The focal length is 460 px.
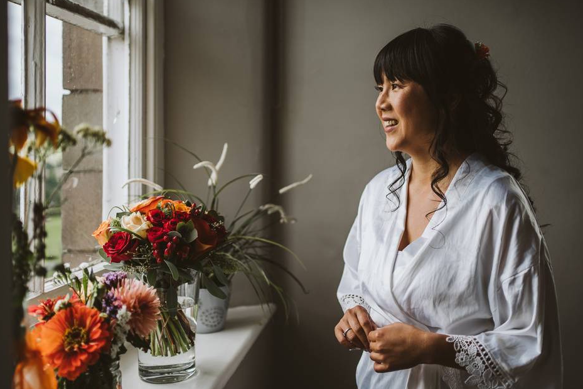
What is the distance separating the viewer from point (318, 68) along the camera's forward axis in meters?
1.85

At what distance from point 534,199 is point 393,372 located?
0.92 meters

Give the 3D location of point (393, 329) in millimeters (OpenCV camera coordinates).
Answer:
(236, 313, 1071)

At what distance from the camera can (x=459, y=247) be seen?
1.10 meters

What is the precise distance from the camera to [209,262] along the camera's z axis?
3.96 ft

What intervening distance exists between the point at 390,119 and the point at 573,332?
1.12m

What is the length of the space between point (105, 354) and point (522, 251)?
876 millimetres

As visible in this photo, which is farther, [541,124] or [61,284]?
[541,124]

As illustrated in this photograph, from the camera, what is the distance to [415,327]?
3.51 feet

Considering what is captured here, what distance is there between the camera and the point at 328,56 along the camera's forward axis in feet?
6.03

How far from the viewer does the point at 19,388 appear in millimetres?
608

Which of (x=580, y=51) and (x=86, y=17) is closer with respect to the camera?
(x=86, y=17)

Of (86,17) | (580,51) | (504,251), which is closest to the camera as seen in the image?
(504,251)

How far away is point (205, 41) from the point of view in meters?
1.72

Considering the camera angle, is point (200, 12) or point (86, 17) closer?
point (86, 17)

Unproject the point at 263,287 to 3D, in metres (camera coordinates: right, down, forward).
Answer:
(-0.11, 0.38, 1.91)

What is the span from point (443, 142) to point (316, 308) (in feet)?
3.20

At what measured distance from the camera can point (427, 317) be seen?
3.70ft

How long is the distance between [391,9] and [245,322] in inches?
51.7

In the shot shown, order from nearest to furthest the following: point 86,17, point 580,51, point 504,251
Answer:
point 504,251 < point 86,17 < point 580,51

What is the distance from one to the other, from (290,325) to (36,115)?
4.99 ft

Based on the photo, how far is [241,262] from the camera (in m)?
1.43

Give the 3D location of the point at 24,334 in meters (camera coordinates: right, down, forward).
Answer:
(-0.35, 0.18, 0.60)
